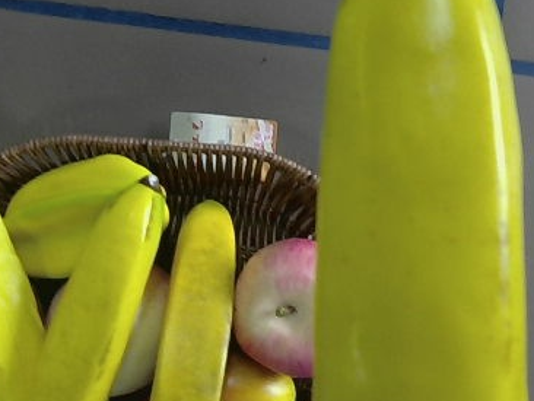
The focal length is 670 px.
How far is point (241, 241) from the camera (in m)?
0.460
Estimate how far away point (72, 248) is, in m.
0.396
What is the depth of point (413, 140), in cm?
11.6
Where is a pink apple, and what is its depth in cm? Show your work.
Pixel: (273, 315)
Endpoints: (272, 369), (276, 242)
Size in the image = sqrt((276 - 272)^2 + (369 - 242)^2) = 127 px
Real size ≈ 7.3 cm
Depth = focal length * real size / size in the image = 670 * 7.3 / 127 = 38.5 cm
